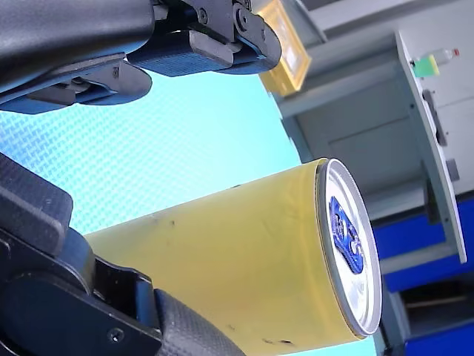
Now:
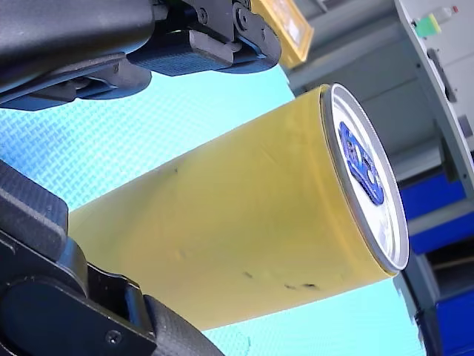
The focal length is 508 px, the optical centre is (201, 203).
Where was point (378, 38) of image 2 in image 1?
[374, 75]
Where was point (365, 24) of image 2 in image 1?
[363, 59]
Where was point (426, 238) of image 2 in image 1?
[401, 277]
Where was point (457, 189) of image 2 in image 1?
[437, 231]
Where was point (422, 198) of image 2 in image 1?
[401, 237]
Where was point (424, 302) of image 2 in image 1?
[394, 338]
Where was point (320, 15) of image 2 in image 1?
[319, 44]
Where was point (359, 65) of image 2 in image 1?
[352, 99]
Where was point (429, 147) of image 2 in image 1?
[413, 187]
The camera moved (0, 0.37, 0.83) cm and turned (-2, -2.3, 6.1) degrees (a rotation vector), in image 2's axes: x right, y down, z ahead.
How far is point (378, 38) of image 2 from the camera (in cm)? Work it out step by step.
Same point in image 1: (374, 75)
Lens distortion: too large to triangulate
Depth by eye: about 142.1 cm
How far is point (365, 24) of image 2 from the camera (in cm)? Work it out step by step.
Same point in image 1: (363, 59)
Lens distortion: too large to triangulate
Depth by eye: about 209.5 cm
